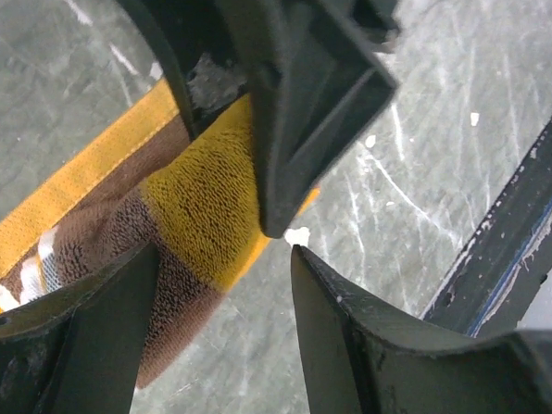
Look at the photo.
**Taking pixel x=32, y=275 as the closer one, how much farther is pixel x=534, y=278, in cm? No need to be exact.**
25 cm

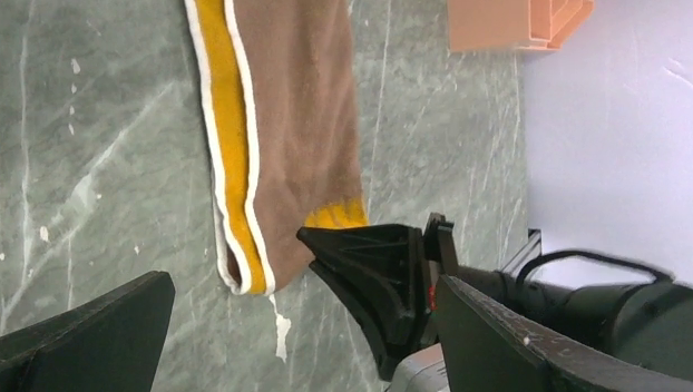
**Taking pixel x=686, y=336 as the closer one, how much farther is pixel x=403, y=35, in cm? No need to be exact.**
26 cm

